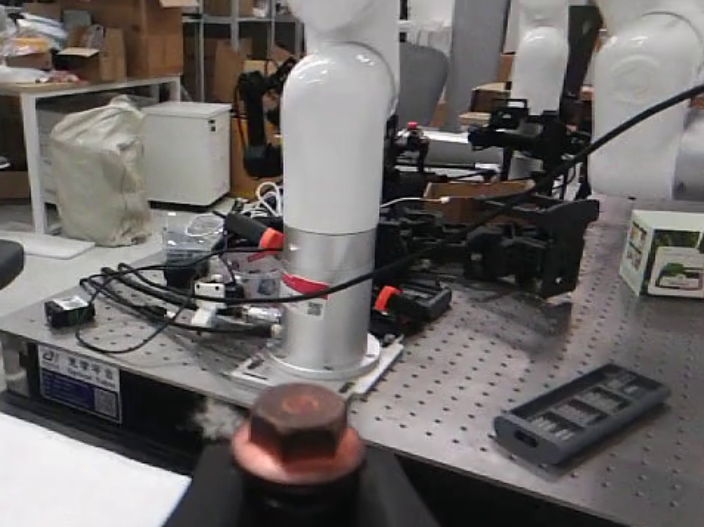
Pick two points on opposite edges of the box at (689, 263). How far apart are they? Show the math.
Physical size: about 11.1 cm
Opposite edges: (687, 296), (693, 214)
Size in the image = sqrt((693 - 687)^2 + (296 - 214)^2) = 82 px
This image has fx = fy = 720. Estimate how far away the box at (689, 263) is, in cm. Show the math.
Depth = focal length * physical size / size in the image = 720 * 11.1 / 82 = 97.5 cm
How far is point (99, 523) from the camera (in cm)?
61.5
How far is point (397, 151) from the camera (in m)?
1.253
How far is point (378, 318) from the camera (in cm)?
83.9
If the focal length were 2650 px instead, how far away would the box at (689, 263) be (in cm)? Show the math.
Depth = focal length * physical size / size in the image = 2650 * 11.1 / 82 = 358.7 cm
